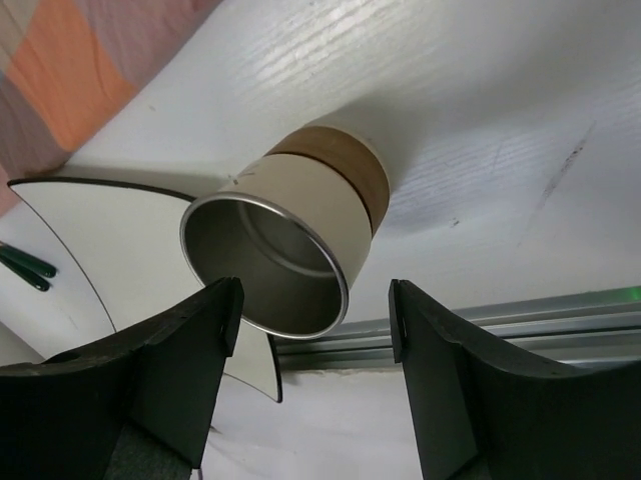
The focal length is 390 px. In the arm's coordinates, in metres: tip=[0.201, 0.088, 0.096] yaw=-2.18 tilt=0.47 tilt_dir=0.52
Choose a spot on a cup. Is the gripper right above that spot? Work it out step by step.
Cup: at (324, 227)
Spot straight below the gripper: (379, 192)
Offset right in the picture ≈ -0.002 m
Offset up in the picture ≈ 0.020 m (as if seen from straight overhead; perspective puts the point's pixel below the landing spot)
Picture right, in the arm's axes = (cos(yaw), sin(yaw)) = (cos(-2.18), sin(-2.18)) = (-0.572, -0.820)
Picture up, in the arm's axes = (-sin(yaw), cos(yaw)) = (0.820, -0.572)
Move = offset right · picture right + offset up · picture up = -0.002 · (-0.572, -0.820) + 0.020 · (0.820, -0.572) = (0.018, -0.010) m
Goal = tip + move = (0.201, 0.088) + (0.018, -0.010) = (0.219, 0.078) m
Length of the move = √(0.018² + (-0.010)²) = 0.021 m
Lined up (within 0.02 m)? 0.021 ≥ 0.02, so no
